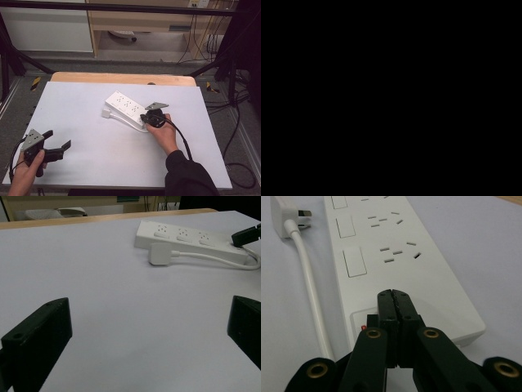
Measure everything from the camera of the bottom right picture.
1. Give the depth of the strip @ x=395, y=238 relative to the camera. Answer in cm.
Estimated at 15.1 centimetres.
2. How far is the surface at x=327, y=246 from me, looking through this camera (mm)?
The camera is 177 millimetres from the surface at x=327, y=246.
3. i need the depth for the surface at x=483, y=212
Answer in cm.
About 22.0 centimetres.
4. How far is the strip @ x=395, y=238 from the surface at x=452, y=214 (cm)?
Approximately 10.5 centimetres.
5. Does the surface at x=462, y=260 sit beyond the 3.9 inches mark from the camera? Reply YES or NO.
YES
